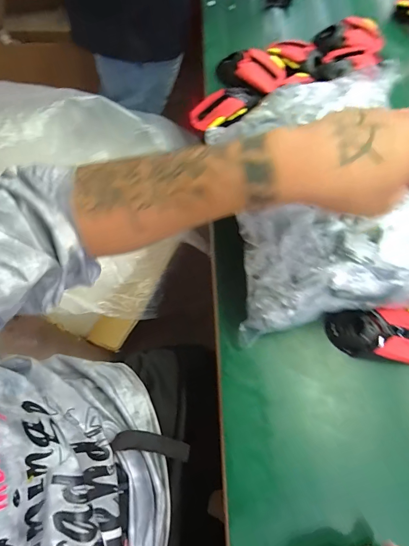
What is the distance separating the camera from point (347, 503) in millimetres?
363

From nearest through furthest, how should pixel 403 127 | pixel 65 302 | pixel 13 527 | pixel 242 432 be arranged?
pixel 13 527 → pixel 403 127 → pixel 242 432 → pixel 65 302

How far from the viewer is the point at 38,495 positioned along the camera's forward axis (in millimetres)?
246

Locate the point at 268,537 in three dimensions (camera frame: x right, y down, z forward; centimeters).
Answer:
(6.9, 28.7, 35.3)

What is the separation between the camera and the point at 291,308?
14.66 inches

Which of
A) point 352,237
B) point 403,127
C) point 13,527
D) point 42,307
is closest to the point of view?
point 13,527

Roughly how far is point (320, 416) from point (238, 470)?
115 mm

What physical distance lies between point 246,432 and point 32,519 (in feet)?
0.775

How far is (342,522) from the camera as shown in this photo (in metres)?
0.353

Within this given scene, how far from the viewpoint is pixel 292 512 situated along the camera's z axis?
360mm

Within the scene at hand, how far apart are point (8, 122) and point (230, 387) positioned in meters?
0.497

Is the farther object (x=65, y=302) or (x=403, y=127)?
(x=65, y=302)

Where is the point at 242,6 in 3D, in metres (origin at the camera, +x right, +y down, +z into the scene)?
(0.074, -0.527, 0.679)

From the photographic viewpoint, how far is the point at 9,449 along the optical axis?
8.78 inches

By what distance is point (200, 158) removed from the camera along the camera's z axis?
0.879 ft

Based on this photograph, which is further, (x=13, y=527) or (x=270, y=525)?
(x=270, y=525)

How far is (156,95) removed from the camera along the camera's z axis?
74.8 cm

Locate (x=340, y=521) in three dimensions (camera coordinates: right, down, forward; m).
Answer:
(0.145, 0.266, 0.354)

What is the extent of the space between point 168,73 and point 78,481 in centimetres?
74.1

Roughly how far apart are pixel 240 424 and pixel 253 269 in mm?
186

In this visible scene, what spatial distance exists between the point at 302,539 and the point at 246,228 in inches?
13.72

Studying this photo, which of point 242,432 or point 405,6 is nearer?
point 242,432

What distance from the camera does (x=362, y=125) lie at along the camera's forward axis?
0.253 meters
